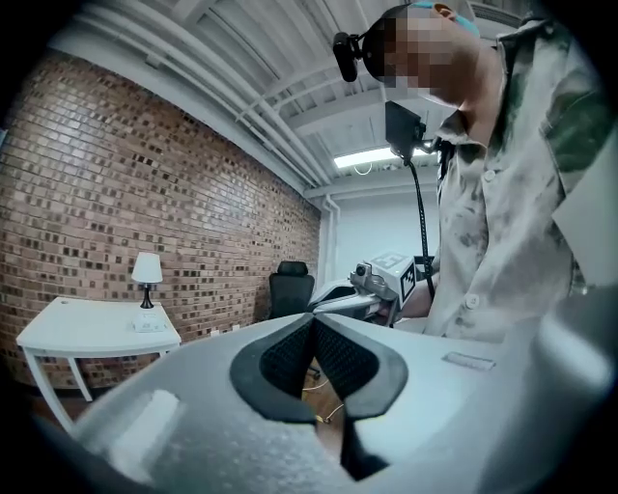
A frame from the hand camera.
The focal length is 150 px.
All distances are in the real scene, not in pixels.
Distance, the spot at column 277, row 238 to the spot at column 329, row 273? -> 119.5 cm
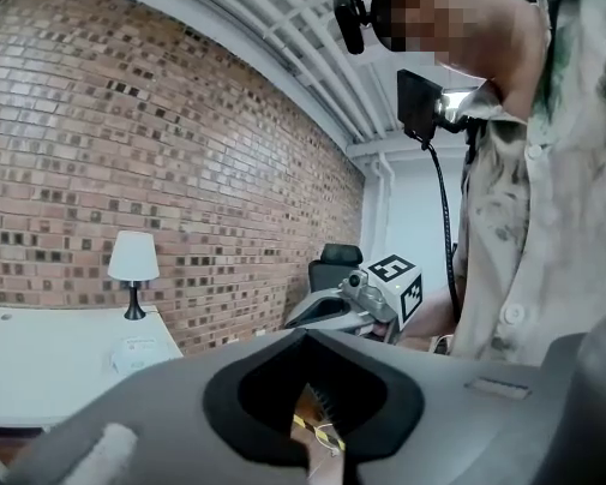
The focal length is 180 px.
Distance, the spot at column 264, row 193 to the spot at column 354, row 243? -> 175.2 cm
